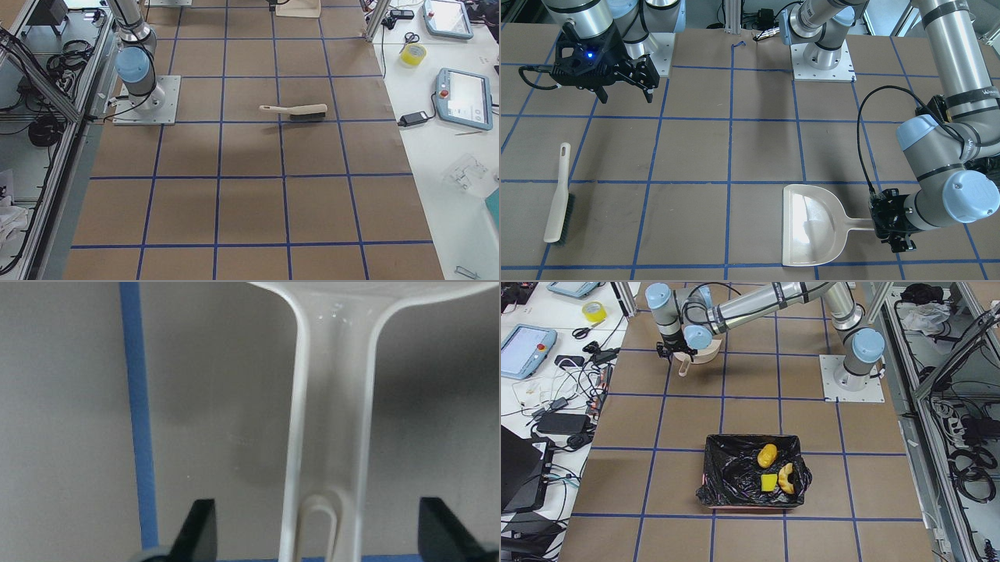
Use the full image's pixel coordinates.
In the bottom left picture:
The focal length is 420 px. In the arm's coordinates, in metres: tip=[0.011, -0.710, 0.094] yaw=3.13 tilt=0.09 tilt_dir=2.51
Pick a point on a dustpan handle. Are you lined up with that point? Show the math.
Dustpan handle: at (329, 465)
Spot straight below the gripper: (306, 466)
Offset right in the image ≈ 0.011 m
Offset up in the image ≈ 0.000 m
Image right, in the arm's axes = (cos(yaw), sin(yaw)) = (cos(3.13), sin(3.13)) = (-1.000, 0.012)
Image up, in the arm's axes = (-sin(yaw), cos(yaw)) = (-0.012, -1.000)
Move = offset right × image right + offset up × image up = 0.011 × (-1.000, 0.012) + 0.000 × (-0.012, -1.000) = (-0.011, 0.000) m
Goal = tip + move = (0.011, -0.710) + (-0.011, 0.000) = (0.000, -0.710) m
Distance to move = √((-0.011)² + 0.000²) = 0.011 m
Lined up (within 0.02 m)? 0.011 < 0.02, so yes
